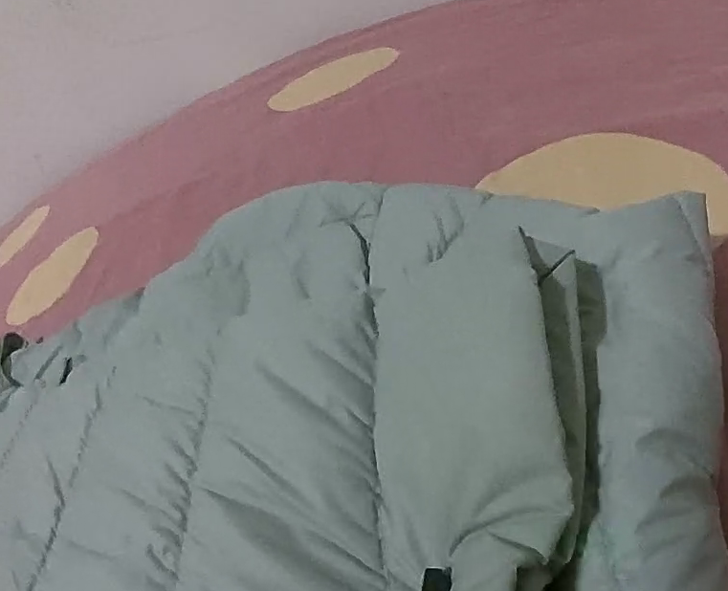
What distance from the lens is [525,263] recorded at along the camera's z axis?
146 millimetres

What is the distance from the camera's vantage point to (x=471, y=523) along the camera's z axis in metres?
0.104

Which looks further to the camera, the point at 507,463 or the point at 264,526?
the point at 264,526

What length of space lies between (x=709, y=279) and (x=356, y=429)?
0.103 meters

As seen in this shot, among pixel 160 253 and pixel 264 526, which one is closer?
pixel 264 526

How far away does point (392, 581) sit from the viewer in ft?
0.360

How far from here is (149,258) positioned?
317 millimetres

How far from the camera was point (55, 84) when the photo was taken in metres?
0.605

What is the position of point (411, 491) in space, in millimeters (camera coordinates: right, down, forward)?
(10, 43, 119)

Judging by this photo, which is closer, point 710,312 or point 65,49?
point 710,312

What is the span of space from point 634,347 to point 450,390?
0.045 m

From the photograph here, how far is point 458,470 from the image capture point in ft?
0.373

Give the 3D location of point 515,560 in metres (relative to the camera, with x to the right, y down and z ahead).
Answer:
(0.026, 0.047, 0.090)

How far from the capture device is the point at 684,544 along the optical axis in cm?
8.8

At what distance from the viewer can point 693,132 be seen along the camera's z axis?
0.208 meters

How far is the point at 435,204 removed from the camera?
0.659 ft

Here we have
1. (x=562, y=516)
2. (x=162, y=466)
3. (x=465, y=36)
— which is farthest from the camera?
(x=465, y=36)

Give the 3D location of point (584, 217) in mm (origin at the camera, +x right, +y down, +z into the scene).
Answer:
(65, -26, 162)

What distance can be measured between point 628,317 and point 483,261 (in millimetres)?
44

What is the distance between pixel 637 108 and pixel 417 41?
0.730ft

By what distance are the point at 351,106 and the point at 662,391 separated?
0.292 m

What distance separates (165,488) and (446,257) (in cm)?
10.9

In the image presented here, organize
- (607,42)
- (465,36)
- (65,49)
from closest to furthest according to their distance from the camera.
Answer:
(607,42)
(465,36)
(65,49)
